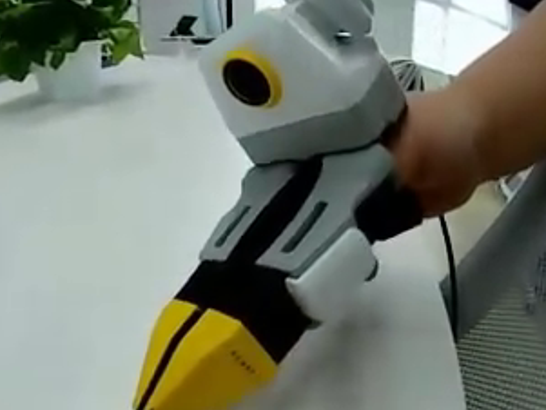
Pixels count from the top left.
How far off is the surface at 416,303 from whoever took this picture? Answer: 24.8cm
checking depth order, the surface at 363,158 or the surface at 220,331 nearer the camera? Answer: the surface at 220,331
Next, the distance between the surface at 323,345 and the surface at 184,146. Answer: 32.6cm
So how far away from us is the surface at 184,146 in this picture? Answer: 45.6cm
In this image, which is closer: the surface at 106,193 or the surface at 412,356? Answer: the surface at 412,356
Let me know the depth of the surface at 323,345. Answer: 19.7cm
